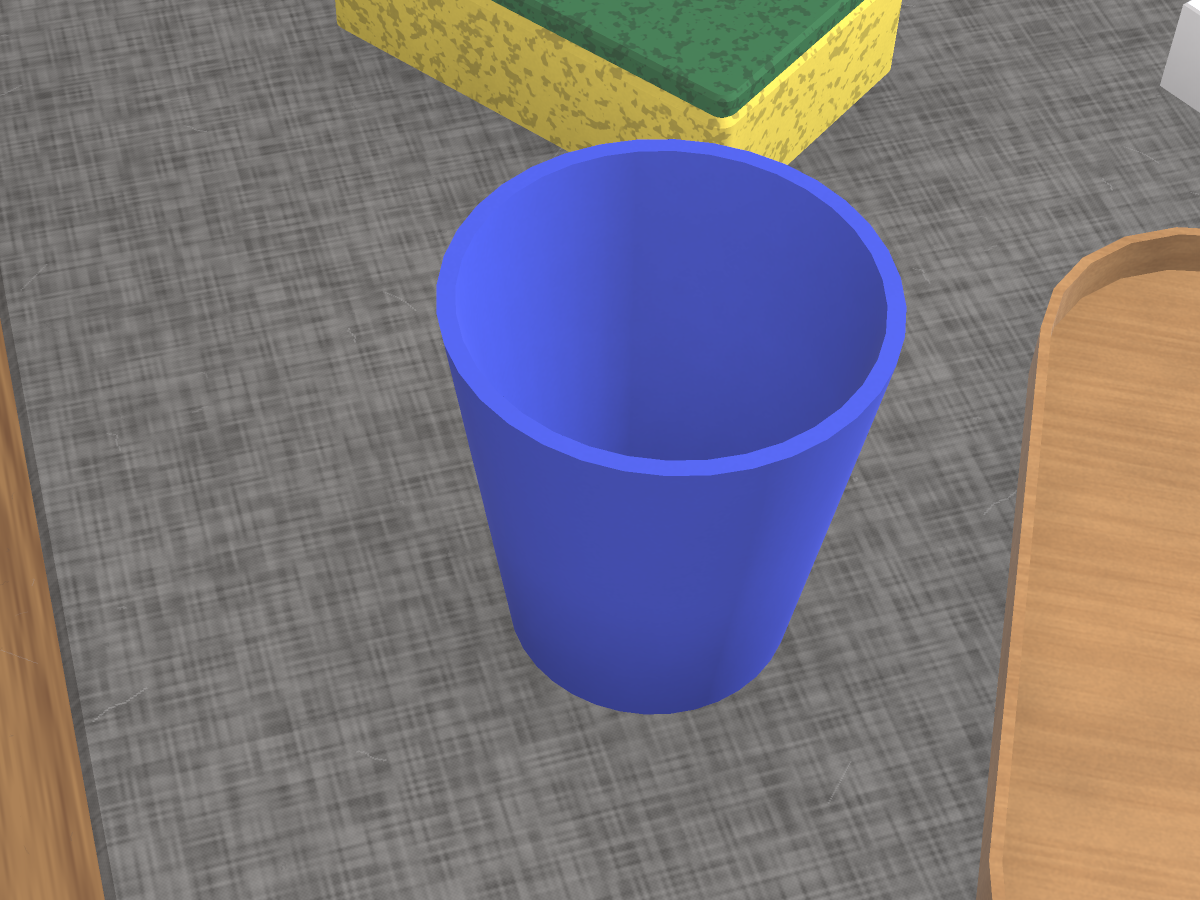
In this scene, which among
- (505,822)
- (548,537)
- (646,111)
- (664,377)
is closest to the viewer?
(548,537)

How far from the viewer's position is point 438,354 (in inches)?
17.37

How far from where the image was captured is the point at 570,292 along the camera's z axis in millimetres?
378

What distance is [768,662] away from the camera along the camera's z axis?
39.3 centimetres

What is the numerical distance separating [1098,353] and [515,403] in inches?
5.21

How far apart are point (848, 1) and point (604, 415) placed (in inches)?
4.71

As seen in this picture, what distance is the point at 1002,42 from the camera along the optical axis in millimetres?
511

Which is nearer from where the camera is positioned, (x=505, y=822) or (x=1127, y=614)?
(x=505, y=822)

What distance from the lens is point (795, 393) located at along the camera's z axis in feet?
1.252

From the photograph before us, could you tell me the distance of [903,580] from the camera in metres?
0.407

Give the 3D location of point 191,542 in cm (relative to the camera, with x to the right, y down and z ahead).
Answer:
(-7.7, 1.7, 40.8)

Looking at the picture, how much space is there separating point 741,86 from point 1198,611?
13.8 cm

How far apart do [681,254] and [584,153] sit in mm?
27

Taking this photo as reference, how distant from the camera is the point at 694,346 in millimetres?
391

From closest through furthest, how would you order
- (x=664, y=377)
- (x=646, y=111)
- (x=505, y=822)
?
(x=505, y=822)
(x=664, y=377)
(x=646, y=111)

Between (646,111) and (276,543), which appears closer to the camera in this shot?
(276,543)

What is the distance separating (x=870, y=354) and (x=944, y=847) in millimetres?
87

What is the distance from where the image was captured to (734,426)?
0.398 meters

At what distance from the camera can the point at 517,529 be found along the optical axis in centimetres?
35.2

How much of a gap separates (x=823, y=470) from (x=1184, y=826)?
9.7 centimetres

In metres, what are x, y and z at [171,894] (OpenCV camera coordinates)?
(-0.071, 0.074, 0.360)

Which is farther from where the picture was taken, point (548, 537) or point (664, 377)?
point (664, 377)

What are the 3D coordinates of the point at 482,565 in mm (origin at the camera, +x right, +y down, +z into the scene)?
(-22, 22, 406)
